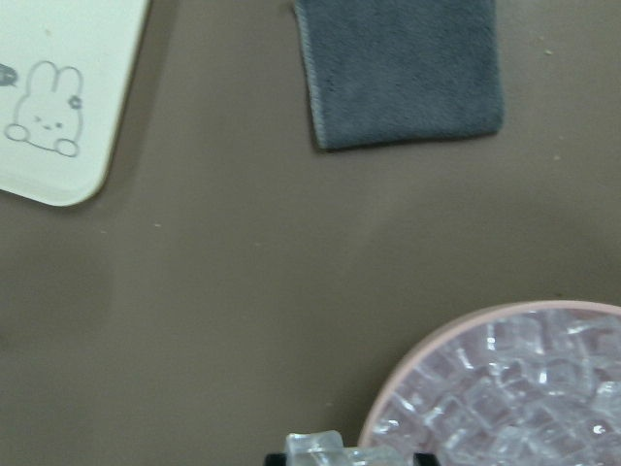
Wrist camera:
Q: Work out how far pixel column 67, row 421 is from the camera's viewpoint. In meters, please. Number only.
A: 0.336
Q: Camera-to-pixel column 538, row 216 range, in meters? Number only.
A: 0.295
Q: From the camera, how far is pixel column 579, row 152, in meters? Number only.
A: 0.290
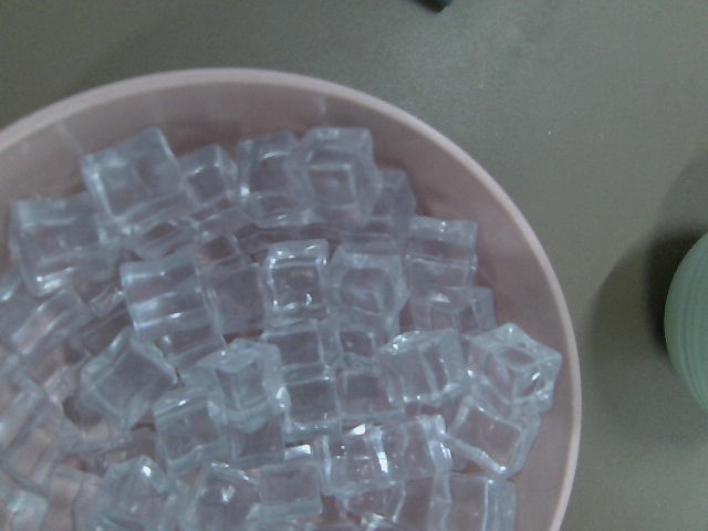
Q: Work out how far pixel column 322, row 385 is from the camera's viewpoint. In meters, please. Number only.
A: 0.187
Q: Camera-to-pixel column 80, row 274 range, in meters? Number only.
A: 0.157
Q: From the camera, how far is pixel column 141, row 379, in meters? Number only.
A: 0.175
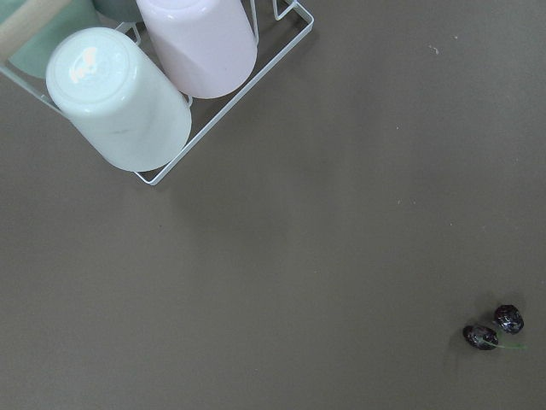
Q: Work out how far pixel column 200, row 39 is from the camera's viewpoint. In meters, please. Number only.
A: 0.249
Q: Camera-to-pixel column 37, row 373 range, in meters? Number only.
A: 0.363
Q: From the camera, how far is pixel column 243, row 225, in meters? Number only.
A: 0.381
